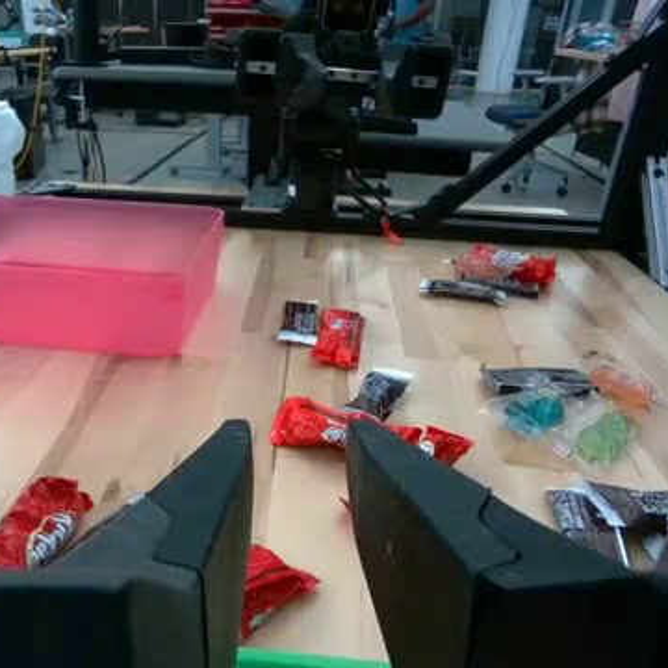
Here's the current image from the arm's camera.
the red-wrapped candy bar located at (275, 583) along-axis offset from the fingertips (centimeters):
10.6
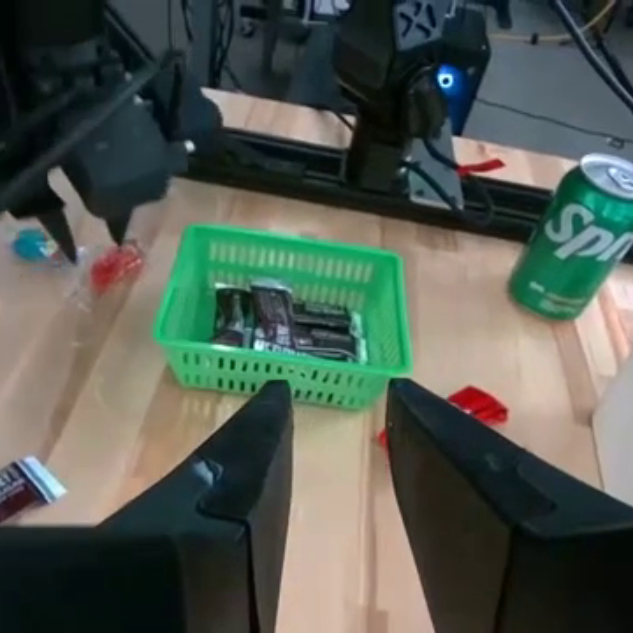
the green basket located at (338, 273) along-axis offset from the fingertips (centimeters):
30.5
